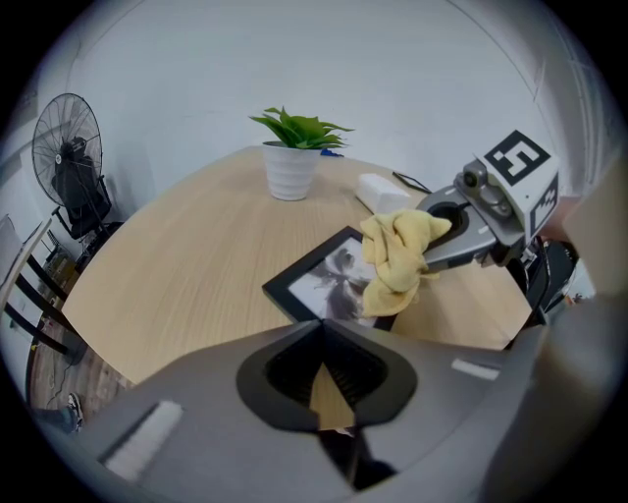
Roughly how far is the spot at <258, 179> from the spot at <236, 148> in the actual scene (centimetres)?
approximately 71cm

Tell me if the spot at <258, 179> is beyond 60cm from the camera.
no

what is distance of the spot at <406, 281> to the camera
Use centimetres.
approximately 11cm

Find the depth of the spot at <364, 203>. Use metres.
approximately 0.31m

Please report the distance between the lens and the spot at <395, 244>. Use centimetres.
approximately 11cm

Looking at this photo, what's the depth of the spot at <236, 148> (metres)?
approximately 0.74m

